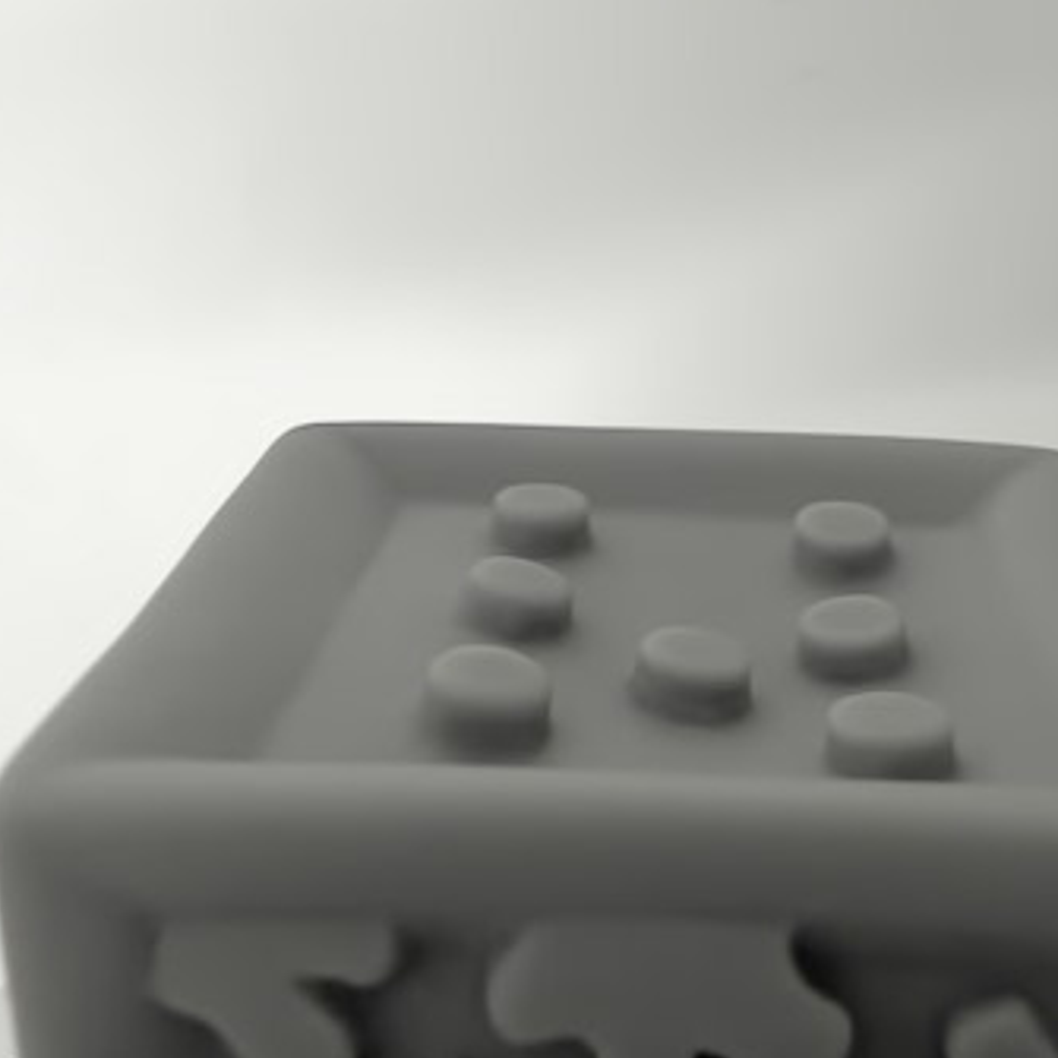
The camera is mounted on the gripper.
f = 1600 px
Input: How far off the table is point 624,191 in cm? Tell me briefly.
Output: It's 0.0cm up.
